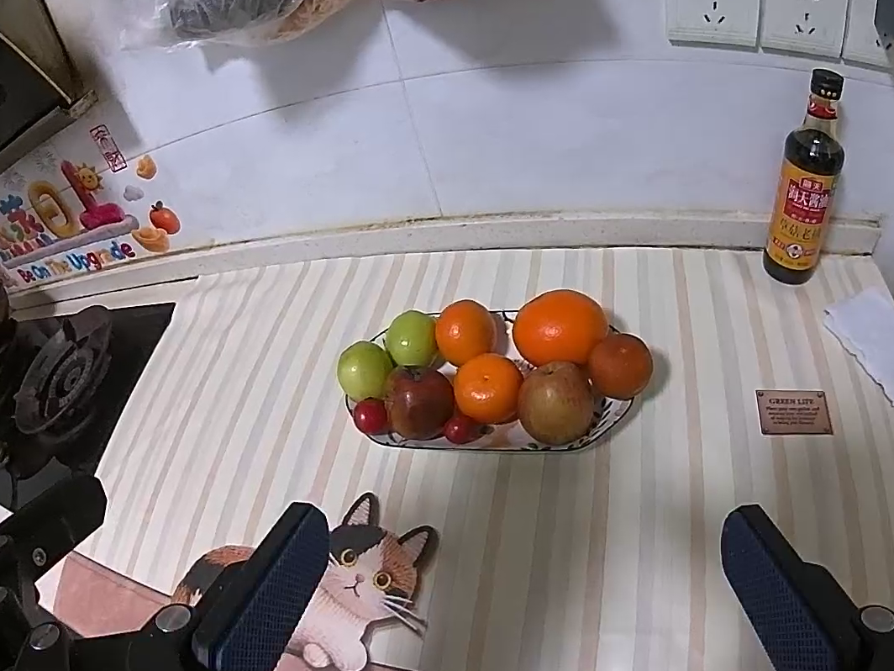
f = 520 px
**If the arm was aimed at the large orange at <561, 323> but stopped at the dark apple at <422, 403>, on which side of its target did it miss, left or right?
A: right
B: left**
B: left

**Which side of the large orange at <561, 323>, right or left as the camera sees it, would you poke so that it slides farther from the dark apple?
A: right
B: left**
B: left

